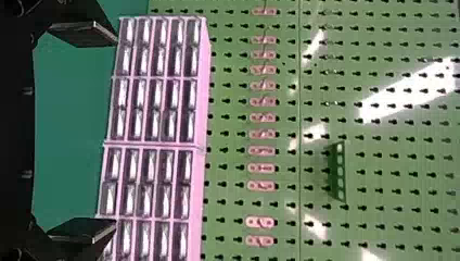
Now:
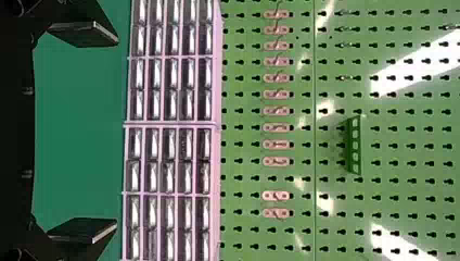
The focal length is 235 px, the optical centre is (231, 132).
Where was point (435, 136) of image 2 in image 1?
[419, 164]
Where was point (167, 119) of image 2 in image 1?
[148, 139]
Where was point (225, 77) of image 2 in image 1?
[211, 99]
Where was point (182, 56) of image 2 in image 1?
[168, 77]
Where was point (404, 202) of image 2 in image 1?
[390, 232]
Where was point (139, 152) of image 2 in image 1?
[117, 173]
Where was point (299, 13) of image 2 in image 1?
[286, 40]
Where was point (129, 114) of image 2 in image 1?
[110, 133]
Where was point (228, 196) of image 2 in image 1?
[210, 221]
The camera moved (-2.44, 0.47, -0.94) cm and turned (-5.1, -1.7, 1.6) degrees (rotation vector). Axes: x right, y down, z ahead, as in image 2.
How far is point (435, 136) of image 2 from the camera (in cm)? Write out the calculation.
Match in image 1: (419, 164)
Lens distortion: small
Without the rotation = (419, 164) rotated by (5.1, 1.7, -1.6) degrees = (430, 138)
Parallax in x = 430 - 435 = -5 px, too small to triangulate
Depth: about 66.2 cm
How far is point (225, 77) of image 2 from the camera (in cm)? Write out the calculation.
Match in image 1: (211, 99)
Lens distortion: small
Without the rotation = (211, 99) rotated by (5.1, 1.7, -1.6) degrees = (217, 78)
Parallax in x = 217 - 225 = -8 px, too small to triangulate
Depth: about 73.3 cm
